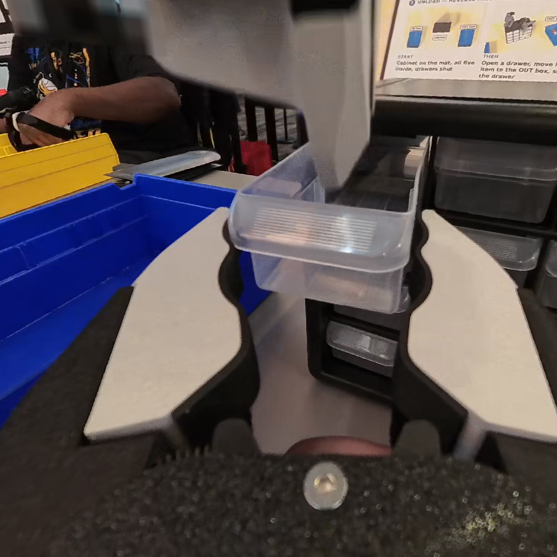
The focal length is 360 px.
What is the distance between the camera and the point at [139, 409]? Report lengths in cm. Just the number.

7.0

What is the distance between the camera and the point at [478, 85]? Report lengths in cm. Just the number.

20.9

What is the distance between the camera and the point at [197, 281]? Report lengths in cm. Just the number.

9.5

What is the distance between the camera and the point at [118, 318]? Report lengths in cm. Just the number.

8.8

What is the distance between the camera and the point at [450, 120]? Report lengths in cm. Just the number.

14.3

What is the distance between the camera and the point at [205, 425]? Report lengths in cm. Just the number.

7.2

